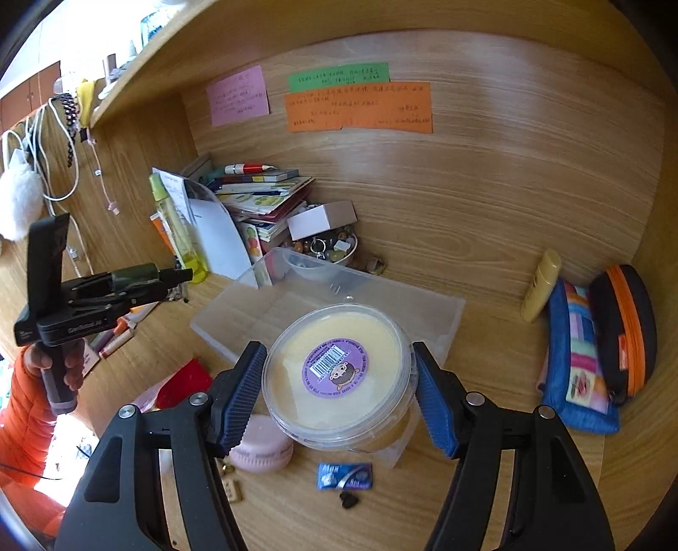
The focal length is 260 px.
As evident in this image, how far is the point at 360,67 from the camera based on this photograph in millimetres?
234

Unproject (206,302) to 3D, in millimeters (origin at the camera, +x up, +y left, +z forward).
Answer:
(-36, 218, 403)

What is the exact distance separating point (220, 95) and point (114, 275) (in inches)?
13.70

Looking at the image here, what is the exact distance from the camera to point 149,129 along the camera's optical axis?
34.2 cm

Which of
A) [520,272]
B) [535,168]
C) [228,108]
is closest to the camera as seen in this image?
[535,168]

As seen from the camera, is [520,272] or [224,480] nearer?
[224,480]

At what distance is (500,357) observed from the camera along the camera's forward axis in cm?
25.9

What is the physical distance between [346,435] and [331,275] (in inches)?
9.87

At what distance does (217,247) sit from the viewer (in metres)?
0.41

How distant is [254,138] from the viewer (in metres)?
0.38

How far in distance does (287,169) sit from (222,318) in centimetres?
24.6

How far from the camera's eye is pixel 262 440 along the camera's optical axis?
0.18 meters

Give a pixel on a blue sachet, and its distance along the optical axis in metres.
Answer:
(345,475), 0.189 metres

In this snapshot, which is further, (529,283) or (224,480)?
(529,283)

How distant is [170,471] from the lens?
0.523ft

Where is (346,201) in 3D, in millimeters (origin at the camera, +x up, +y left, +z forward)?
(115, -17, 368)

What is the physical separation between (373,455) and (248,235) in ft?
1.07

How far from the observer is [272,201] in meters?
0.33

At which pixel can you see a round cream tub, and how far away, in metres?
[339,382], 0.100 metres
